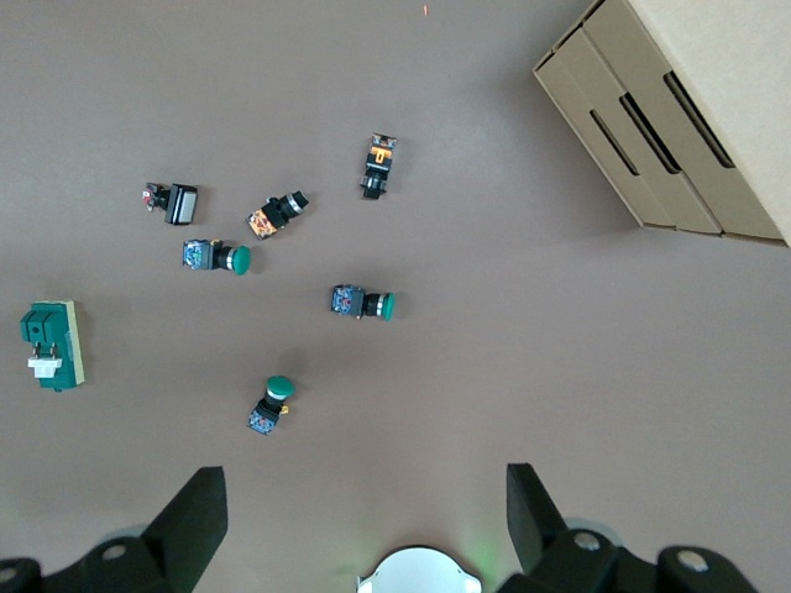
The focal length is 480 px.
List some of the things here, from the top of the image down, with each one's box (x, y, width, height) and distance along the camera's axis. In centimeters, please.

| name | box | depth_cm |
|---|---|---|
| beige drawer cabinet | [534, 0, 257, 246] | 36.3 |
| small black device | [360, 133, 37, 66] | 56.8 |
| small black device | [142, 183, 56, 42] | 59.1 |
| small black device | [246, 191, 63, 49] | 59.3 |
| teal plastic device | [20, 300, 64, 92] | 62.0 |
| blue bottle with teal cap | [248, 376, 47, 59] | 65.0 |

